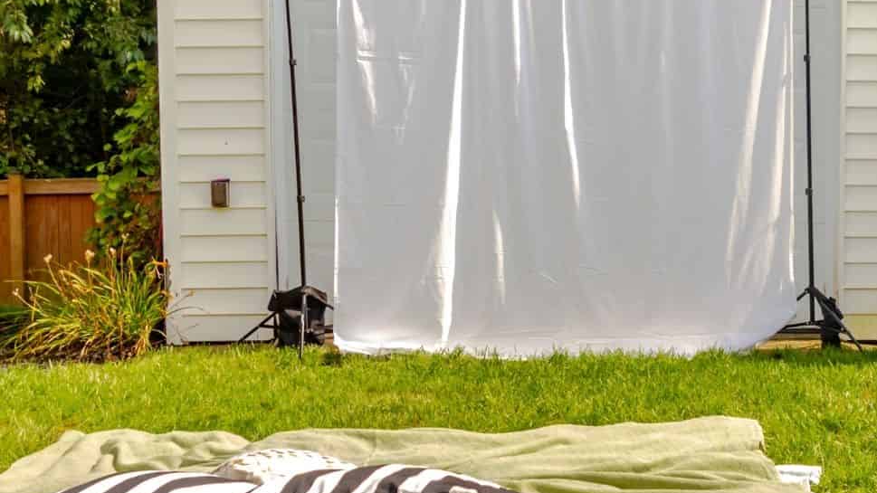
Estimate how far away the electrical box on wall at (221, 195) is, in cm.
624.6
